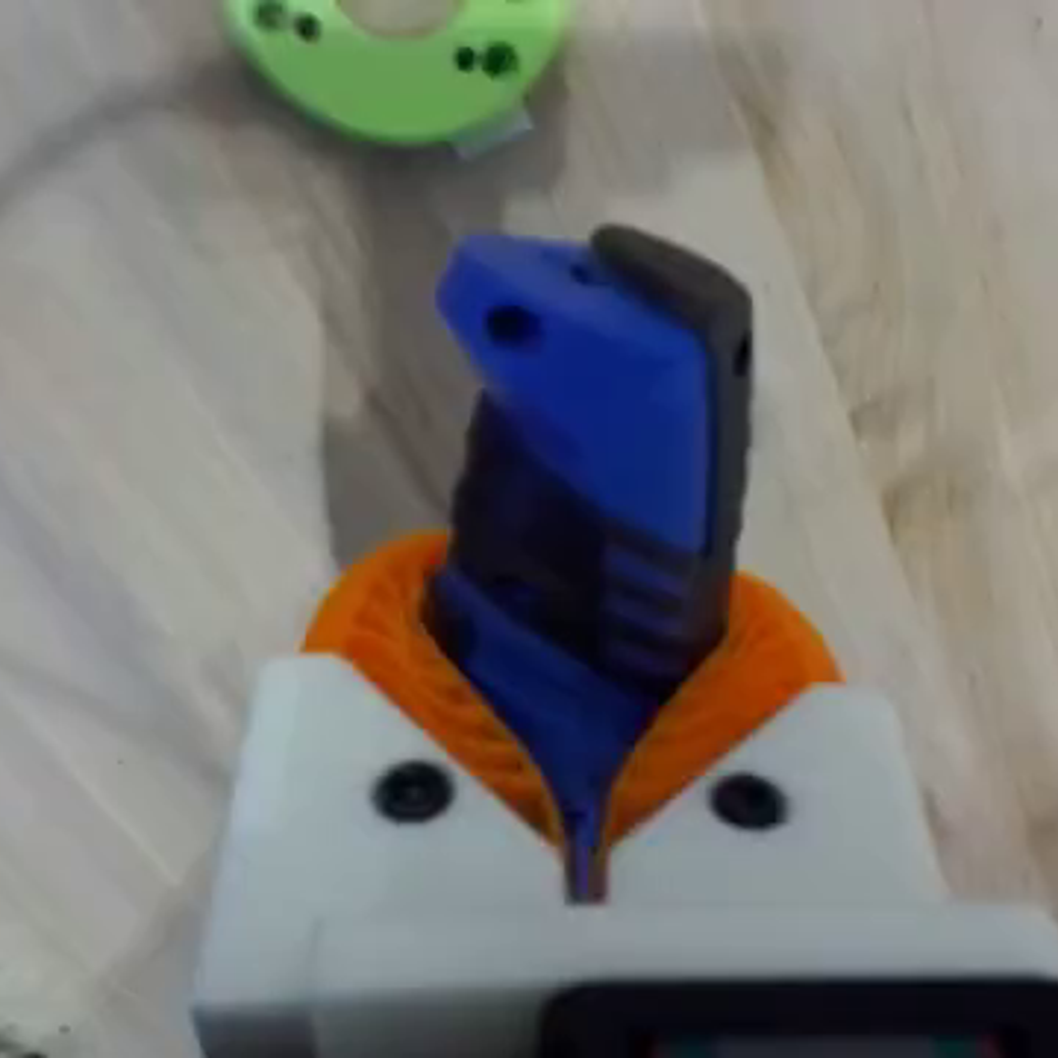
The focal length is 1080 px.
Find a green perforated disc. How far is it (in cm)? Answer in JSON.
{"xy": [401, 89], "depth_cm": 27.4}
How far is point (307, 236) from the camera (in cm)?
30.3
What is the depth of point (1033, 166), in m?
0.339
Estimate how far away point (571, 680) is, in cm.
16.9
